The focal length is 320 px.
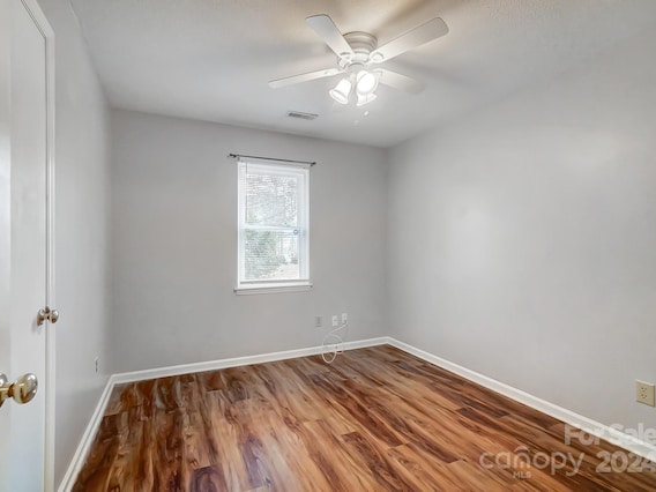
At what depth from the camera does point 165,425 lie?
2.16m

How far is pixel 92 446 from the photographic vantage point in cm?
190

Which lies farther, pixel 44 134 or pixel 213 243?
pixel 213 243

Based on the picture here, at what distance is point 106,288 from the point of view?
2.53m

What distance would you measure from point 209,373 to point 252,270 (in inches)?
43.3

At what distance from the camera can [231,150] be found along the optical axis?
328 centimetres

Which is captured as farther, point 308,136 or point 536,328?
point 308,136

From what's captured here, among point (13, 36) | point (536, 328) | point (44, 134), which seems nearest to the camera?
point (13, 36)

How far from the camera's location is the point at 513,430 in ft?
7.21

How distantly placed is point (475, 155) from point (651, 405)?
216 cm

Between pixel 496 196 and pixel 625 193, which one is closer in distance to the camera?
pixel 625 193

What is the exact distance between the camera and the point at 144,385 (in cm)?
278

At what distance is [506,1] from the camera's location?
1.70m

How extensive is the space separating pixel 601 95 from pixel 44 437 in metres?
3.56

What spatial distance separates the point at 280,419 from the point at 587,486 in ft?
5.88

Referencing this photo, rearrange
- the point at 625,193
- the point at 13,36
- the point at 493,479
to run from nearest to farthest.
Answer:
the point at 13,36 → the point at 493,479 → the point at 625,193

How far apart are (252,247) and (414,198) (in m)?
1.95

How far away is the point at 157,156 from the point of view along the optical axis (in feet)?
9.77

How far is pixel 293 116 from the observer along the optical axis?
3.08m

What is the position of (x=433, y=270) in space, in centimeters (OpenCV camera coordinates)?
(113, 27, 347)

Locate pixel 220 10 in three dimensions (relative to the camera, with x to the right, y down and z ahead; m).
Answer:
(-0.59, -1.28, 1.69)

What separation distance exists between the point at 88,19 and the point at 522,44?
2.60 m

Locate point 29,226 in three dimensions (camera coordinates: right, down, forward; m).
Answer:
(-1.09, -0.07, 1.10)
